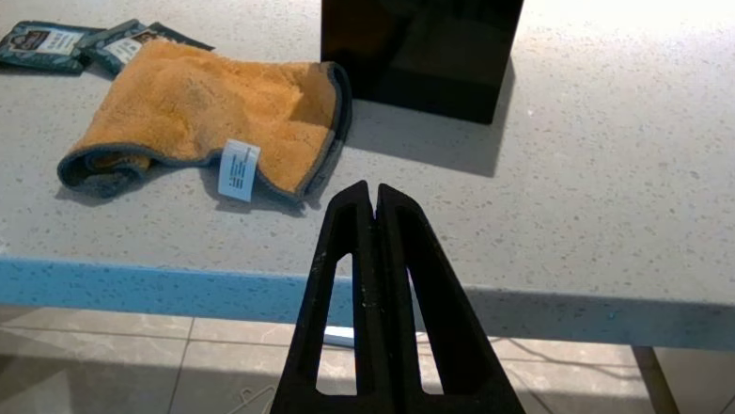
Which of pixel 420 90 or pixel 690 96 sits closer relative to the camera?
pixel 420 90

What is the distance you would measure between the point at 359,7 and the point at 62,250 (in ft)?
0.842

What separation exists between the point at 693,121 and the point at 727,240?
0.136m

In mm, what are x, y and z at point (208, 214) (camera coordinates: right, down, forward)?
(-97, 5, 363)

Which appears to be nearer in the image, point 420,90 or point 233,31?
point 420,90

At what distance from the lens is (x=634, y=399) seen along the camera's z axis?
132.4cm

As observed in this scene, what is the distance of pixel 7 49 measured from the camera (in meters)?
0.484

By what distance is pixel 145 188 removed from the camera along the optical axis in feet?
1.232

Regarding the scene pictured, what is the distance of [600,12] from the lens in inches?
25.16

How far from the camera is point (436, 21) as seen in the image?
1.403 feet

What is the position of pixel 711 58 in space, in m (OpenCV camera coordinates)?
(0.305, -0.132, 0.573)

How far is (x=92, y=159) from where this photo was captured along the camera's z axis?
368 millimetres

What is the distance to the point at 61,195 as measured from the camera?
14.36 inches

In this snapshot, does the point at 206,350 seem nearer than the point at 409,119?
No

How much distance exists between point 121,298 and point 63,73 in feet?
0.767

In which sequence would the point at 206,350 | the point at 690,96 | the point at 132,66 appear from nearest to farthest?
the point at 132,66 < the point at 690,96 < the point at 206,350

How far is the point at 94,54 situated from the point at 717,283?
1.535 feet

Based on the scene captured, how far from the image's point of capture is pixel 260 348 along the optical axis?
4.425 ft

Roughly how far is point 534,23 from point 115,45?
0.390m

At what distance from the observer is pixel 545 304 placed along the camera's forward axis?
1.127ft

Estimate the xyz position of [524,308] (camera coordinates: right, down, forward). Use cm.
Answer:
(8.7, 5.7, 34.5)

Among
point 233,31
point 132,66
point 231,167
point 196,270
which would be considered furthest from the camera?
point 233,31

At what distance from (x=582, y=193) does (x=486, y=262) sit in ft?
0.333
